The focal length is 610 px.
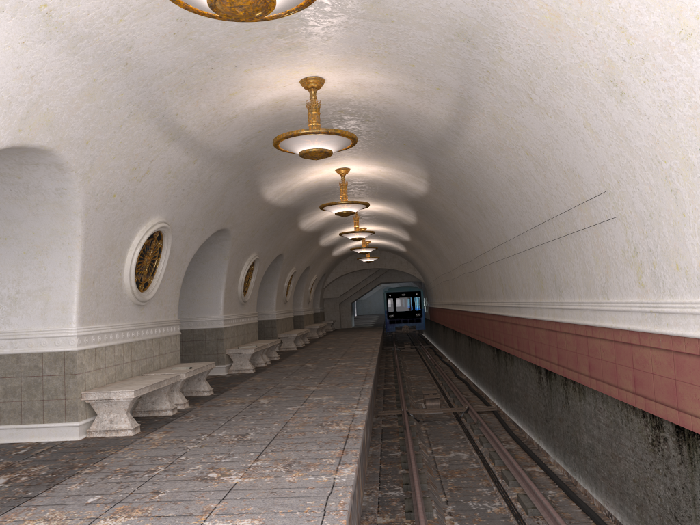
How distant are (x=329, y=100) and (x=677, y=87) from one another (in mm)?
5038

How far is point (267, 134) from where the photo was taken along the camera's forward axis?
883cm

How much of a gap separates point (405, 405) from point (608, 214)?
7946 mm

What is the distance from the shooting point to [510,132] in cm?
649

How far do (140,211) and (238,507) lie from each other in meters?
4.70

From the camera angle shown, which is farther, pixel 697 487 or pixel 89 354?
pixel 89 354

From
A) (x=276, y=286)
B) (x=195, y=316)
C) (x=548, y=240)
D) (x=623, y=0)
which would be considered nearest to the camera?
(x=623, y=0)

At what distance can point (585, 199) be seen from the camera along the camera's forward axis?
5767 mm

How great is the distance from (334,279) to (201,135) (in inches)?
951

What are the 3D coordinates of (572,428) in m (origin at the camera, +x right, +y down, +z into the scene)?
(2.80, 2.08, 7.62)

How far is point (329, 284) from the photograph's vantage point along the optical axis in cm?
3187

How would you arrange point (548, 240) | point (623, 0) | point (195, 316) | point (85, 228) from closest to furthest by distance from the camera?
point (623, 0) → point (85, 228) → point (548, 240) → point (195, 316)

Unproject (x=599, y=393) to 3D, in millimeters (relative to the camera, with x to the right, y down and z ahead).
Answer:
(2692, 1410, 6531)

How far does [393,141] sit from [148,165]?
400 cm

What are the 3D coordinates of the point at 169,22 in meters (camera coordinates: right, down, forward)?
(-1.54, -2.05, 5.18)

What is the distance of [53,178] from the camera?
238 inches

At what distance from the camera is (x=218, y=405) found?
859 centimetres

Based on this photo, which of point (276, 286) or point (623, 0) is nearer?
point (623, 0)

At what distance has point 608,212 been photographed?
5.35m

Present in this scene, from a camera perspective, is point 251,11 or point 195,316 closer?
point 251,11

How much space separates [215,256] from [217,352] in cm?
201

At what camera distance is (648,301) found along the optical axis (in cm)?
488

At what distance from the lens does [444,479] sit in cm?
833
